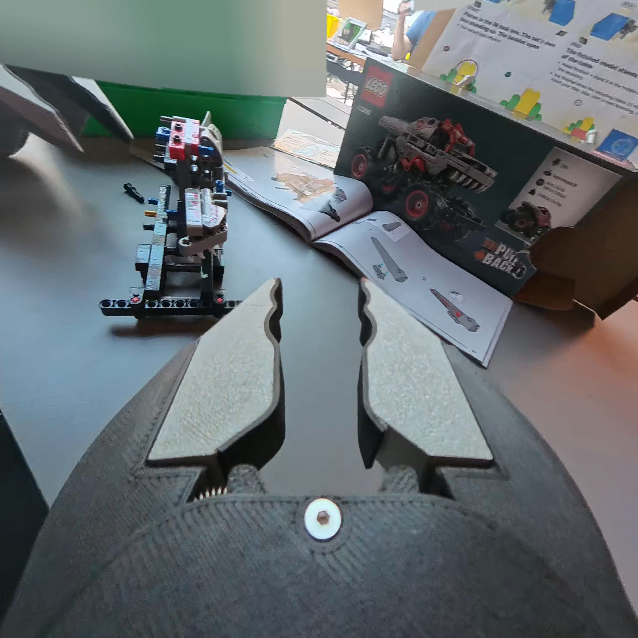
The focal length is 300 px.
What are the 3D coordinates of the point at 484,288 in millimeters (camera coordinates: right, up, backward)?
(184, 35, -331)

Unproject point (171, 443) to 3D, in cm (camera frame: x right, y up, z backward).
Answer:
(-3.1, -2.6, -6.6)

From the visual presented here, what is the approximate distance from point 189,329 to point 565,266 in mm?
395

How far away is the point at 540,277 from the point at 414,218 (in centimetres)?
16.9

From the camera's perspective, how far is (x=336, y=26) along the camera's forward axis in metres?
1.97

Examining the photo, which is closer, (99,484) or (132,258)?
(99,484)

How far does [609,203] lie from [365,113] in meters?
0.25

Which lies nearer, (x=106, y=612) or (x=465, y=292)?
(x=106, y=612)

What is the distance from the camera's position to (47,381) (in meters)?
0.16

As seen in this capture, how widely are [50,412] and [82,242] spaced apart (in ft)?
0.45

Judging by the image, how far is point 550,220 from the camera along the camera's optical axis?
274 millimetres

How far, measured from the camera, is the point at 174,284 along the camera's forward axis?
0.23 m

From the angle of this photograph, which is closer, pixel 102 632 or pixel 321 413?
pixel 102 632

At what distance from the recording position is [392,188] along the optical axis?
1.146ft

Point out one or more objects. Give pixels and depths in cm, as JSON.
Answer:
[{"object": "long black holed beam", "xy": [167, 304], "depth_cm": 19.7}]

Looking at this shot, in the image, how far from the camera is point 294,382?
0.649 feet

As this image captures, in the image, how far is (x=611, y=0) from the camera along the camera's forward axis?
1.046 feet

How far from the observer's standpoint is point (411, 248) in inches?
13.29
